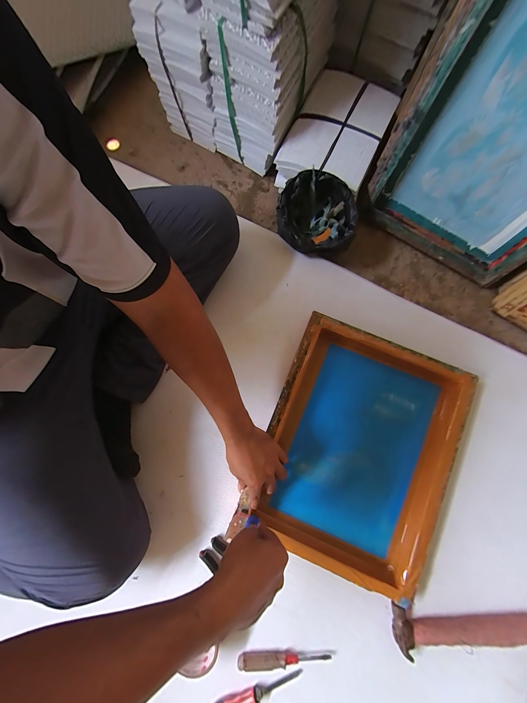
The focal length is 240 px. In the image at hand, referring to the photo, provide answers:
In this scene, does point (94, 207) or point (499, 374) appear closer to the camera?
point (94, 207)

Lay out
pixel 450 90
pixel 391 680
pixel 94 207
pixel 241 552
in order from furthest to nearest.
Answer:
pixel 391 680 > pixel 450 90 > pixel 241 552 > pixel 94 207

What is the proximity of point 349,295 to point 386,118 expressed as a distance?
1.222 ft

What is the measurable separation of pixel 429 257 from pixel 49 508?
33.93 inches

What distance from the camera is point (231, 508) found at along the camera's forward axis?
1.610 feet

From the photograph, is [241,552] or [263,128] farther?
[263,128]

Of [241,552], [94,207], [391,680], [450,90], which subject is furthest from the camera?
[391,680]

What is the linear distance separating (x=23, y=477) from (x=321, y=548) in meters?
0.513

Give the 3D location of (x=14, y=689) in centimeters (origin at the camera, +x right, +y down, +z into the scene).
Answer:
(-19.0, 25.9, 18.4)

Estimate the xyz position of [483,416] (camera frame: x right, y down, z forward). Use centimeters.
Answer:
(47.3, 13.9, 51.6)

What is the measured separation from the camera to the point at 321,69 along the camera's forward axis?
0.576 m

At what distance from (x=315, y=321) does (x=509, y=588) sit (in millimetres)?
616

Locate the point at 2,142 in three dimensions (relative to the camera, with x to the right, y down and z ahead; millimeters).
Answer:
(-165, -133, 152)

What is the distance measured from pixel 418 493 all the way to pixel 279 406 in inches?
12.53

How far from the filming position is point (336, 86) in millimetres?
556

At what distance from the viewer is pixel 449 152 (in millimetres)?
437

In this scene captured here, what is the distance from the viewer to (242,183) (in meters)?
0.626

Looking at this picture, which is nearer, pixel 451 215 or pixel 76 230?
pixel 76 230

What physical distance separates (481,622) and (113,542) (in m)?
0.654

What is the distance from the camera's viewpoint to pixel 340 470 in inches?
19.31

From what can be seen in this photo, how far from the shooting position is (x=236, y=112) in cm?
50.9

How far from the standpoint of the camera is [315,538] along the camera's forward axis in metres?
0.473

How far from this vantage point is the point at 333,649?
444mm
